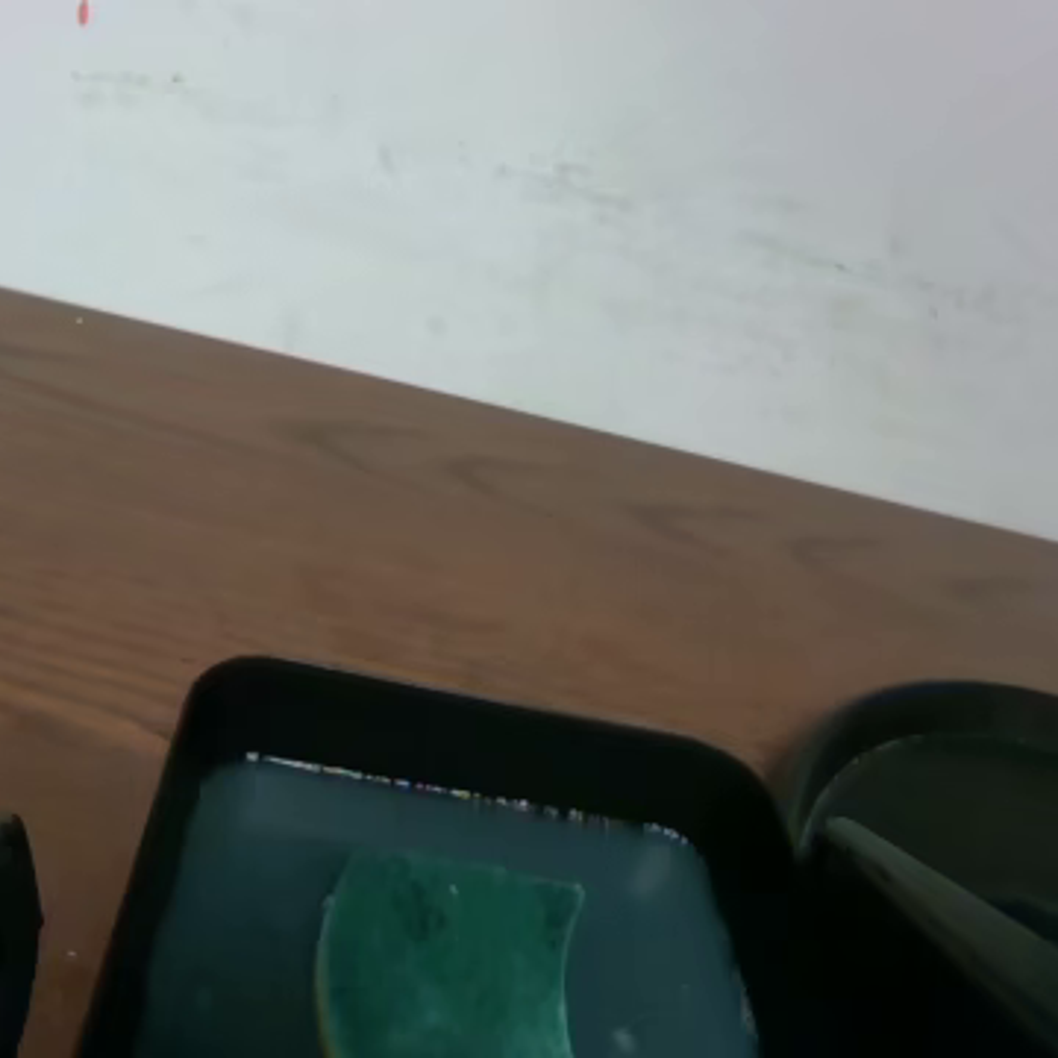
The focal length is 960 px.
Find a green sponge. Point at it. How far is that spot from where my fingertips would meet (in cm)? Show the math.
Where the fingertips would meet: pixel (409, 869), depth ≈ 9.5 cm
Green sponge: pixel (442, 968), depth ≈ 23.8 cm
Ahead = object depth − fingertip depth = 23.8 − 9.5 = 14.3 cm
Right of the fingertips ≈ 0.7 cm
Down from the fingertips ≈ 7.6 cm
Total distance = √(ahead² + right² + down²) = √(14.3² + 0.7² + 7.6²) = 16.2 cm
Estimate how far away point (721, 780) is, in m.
0.33
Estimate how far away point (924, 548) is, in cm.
59.4
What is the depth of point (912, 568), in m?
0.56
